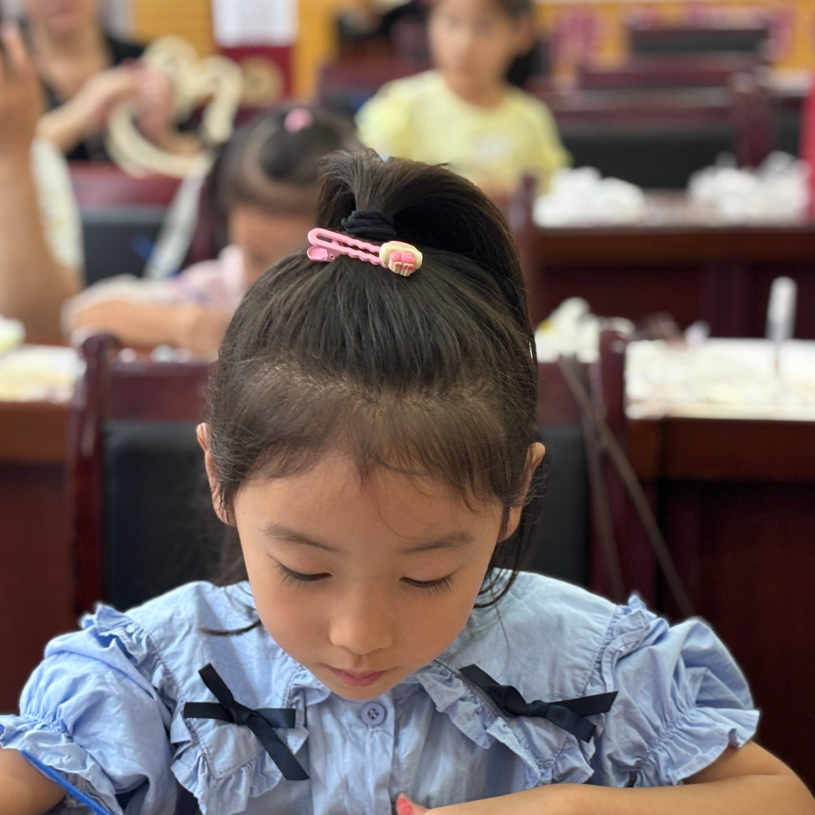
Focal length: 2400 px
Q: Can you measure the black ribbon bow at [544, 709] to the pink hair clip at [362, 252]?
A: 251 mm
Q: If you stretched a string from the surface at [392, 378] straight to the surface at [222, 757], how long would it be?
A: 221 mm
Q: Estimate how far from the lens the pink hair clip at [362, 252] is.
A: 1115 mm
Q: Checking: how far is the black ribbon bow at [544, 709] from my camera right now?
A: 1201 mm
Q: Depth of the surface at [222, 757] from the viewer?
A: 1193 mm
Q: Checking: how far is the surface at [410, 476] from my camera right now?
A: 1080 mm
